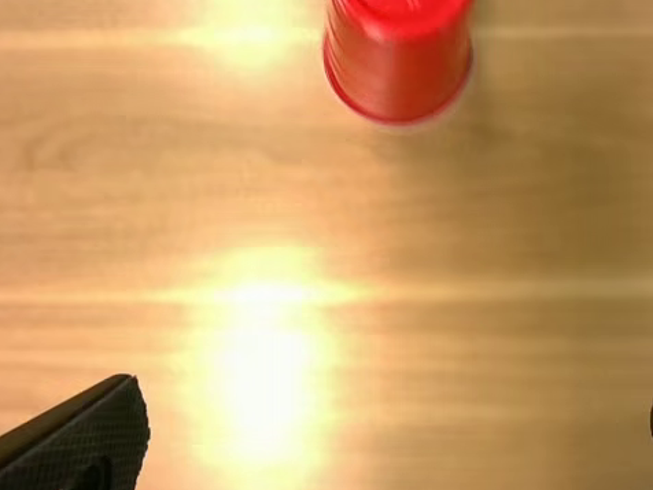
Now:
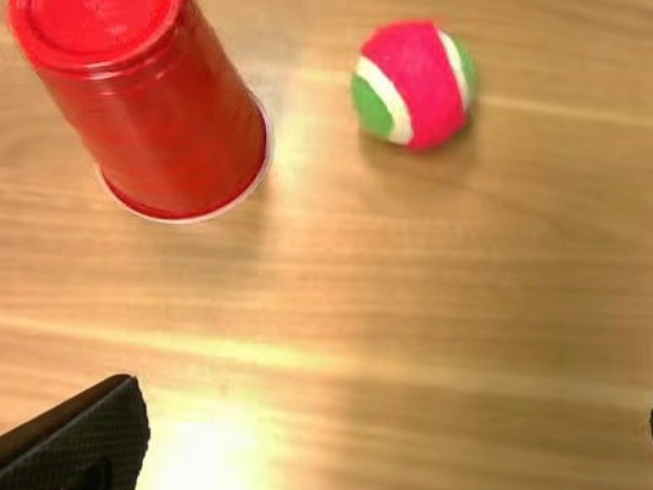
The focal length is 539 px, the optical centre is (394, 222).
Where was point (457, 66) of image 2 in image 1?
hidden
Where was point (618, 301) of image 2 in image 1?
[599, 208]
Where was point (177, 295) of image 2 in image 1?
[234, 257]
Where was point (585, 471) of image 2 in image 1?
[573, 346]
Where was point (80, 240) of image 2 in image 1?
[144, 224]
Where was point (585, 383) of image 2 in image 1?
[572, 280]
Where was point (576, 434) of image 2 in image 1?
[566, 320]
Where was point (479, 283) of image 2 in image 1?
[479, 210]
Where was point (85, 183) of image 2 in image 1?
[133, 174]
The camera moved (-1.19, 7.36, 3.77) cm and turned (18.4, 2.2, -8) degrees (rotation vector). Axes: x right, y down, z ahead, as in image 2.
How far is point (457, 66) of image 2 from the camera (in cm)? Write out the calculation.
Same point in image 1: hidden, so can't triangulate
Depth by eye ≈ 26.4 cm
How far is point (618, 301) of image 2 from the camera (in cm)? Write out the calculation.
Same point in image 1: (599, 208)
Lens distortion: small
Without the rotation = (599, 208) rotated by (-18.4, -2.2, 8) degrees = (573, 413)
Parallax in y = 413 − 301 = 112 px
Pixels from centre = 413 − 222 = 191 px
Depth = (focal length × move down − pixels from centre × move ahead) / parallax = (539 × 7.36 − 191 × 3.77) / 112 = (3967.04 − 720.07) / 112 = 3246.97 / 112 = 29.0 cm
